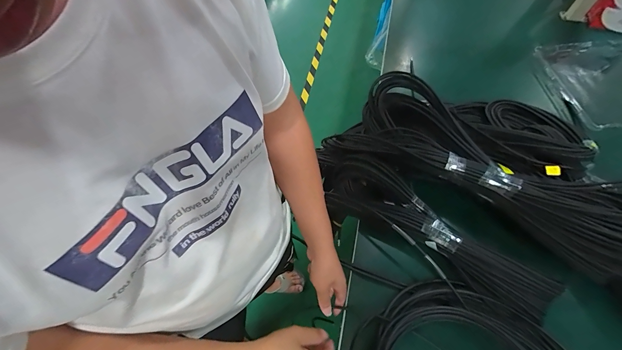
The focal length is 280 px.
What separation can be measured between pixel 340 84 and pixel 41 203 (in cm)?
215.1

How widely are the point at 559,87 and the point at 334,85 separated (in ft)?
5.12

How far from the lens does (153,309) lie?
29.3 centimetres

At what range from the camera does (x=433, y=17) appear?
4.808 feet

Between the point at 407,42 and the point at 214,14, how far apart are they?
158.5 centimetres

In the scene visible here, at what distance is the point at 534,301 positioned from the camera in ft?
1.51

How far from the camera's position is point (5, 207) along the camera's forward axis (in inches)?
6.01

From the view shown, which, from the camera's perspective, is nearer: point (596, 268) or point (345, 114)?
point (596, 268)

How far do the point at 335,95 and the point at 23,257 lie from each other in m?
2.15

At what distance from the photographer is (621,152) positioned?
2.915ft

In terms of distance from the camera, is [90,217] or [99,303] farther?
[99,303]

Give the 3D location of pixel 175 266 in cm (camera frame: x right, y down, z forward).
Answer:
(-13.3, 9.0, 27.4)

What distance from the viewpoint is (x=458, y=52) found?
128.4 cm

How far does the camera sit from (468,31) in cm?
129.4

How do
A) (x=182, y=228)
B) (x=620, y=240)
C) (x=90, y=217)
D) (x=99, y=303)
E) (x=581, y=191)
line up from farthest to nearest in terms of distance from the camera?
(x=581, y=191) → (x=620, y=240) → (x=182, y=228) → (x=99, y=303) → (x=90, y=217)

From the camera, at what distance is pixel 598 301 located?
0.53 metres

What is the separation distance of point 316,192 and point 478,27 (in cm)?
128.2

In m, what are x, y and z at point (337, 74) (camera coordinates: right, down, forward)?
(0.205, -0.788, 2.194)

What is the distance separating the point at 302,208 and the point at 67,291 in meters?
0.33

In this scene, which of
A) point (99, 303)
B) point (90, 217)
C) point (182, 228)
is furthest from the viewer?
point (182, 228)

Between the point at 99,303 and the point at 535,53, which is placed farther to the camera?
the point at 535,53

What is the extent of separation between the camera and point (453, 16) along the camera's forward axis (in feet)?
4.55

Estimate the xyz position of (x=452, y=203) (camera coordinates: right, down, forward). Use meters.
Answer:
(0.317, 0.064, 0.628)
